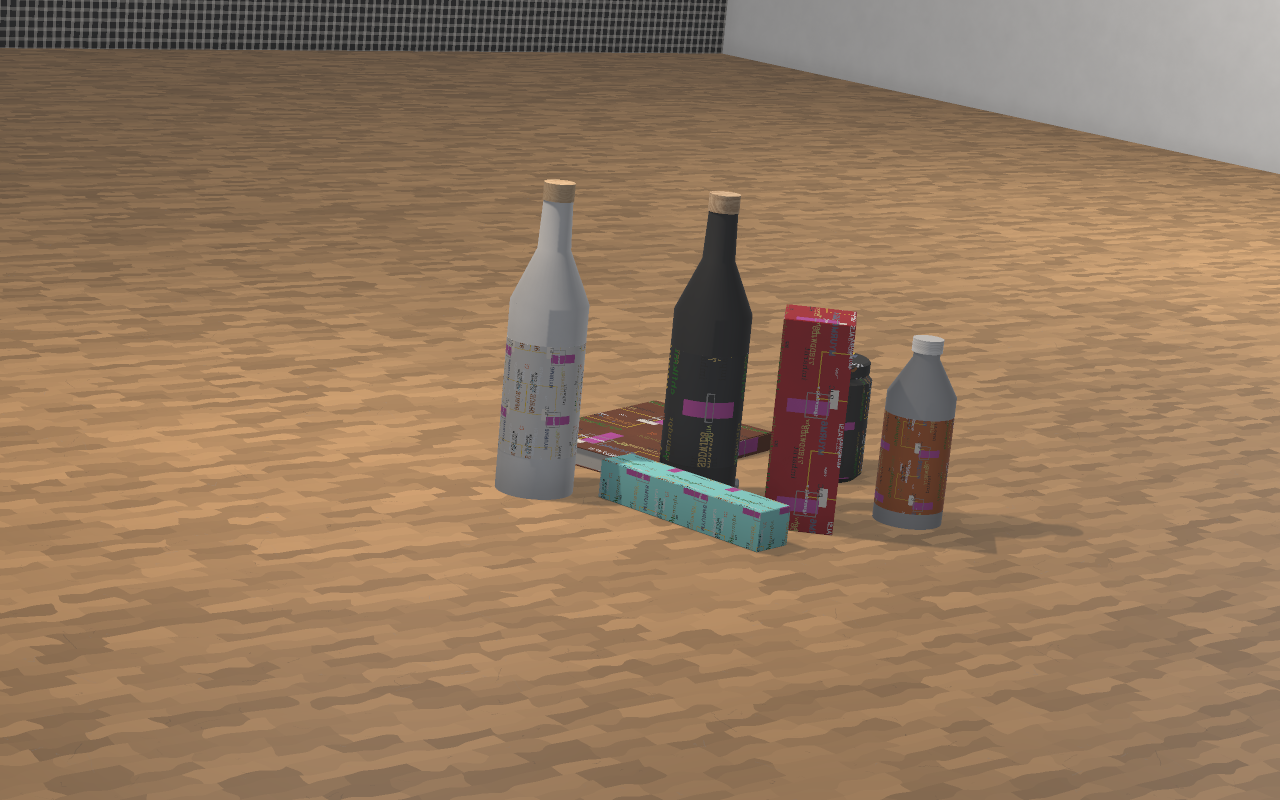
Say whether the bottle at (916, 441) sits closer to the lens than the spot at (776, 285) does. Reply YES or NO.
Answer:
YES.
please estimate depth for the box at (810, 414)
Give it in feet.
Answer:
Approx. 7.8ft.
For this image, determine the depth of the spot at (1094, 193). Give it in feet.
Answer:
Approx. 15.6ft.
depth of the spot at (844, 225)
Give it in feet.
Answer:
Approx. 13.6ft.
How far away from the viewer does the spot at (698, 75) sit? Give it in feet.
Answer:
Approx. 19.9ft.
depth of the spot at (1061, 429)
Give it in feet.
Answer:
Approx. 9.5ft.
How far from the camera would you say the spot at (795, 355) is? Give it in feet.
Answer:
Approx. 7.8ft.
distance from the bottle at (916, 441) to the spot at (776, 285)? Give it in feet.
Answer:
Approx. 3.9ft.
